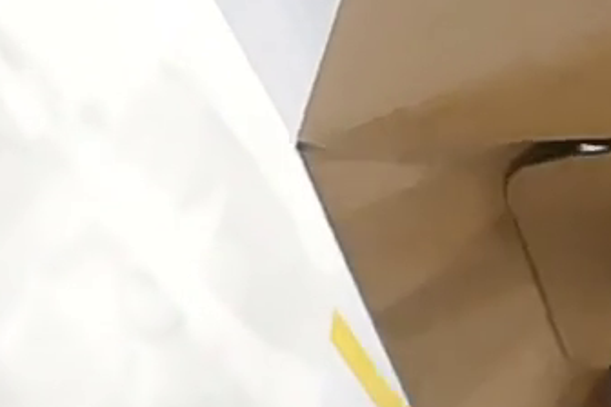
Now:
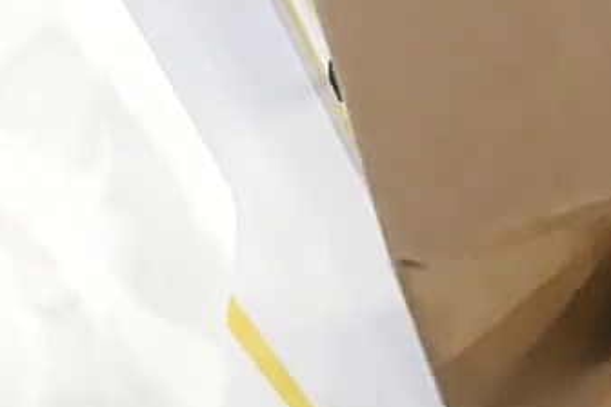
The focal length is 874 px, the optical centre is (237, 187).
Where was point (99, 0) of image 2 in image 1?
[213, 35]
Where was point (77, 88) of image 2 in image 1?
[189, 118]
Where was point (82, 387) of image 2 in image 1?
[184, 405]
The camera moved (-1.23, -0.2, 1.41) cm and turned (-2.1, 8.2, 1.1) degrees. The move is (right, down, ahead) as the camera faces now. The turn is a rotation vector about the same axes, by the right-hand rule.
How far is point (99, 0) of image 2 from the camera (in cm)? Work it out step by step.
In image 1: (213, 35)
Lens distortion: small
Corrected for the turn = (213, 35) rotated by (2.1, -8.2, -1.1) degrees = (83, 1)
Disparity in x = 83 - 99 = -16 px
Pixels from centre = 83 - 237 = -154 px
Depth = (focal length * move right - pixels from centre * move ahead) / disparity = (874 * (-1.23) - (-154) * 1.41) / (-16) = (-1075.02 - (-217.14)) / (-16) = -857.88 / (-16) = 53.6 cm
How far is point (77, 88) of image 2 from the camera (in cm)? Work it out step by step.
In image 1: (189, 118)
Lens distortion: small
Corrected for the turn = (189, 118) rotated by (2.1, -8.2, -1.1) degrees = (60, 86)
Disparity in x = 60 - 77 = -17 px
Pixels from centre = 60 - 237 = -177 px
Depth = (focal length * move right - pixels from centre * move ahead) / disparity = (874 * (-1.23) - (-177) * 1.41) / (-17) = (-1075.02 - (-249.57)) / (-17) = -825.45 / (-17) = 48.6 cm
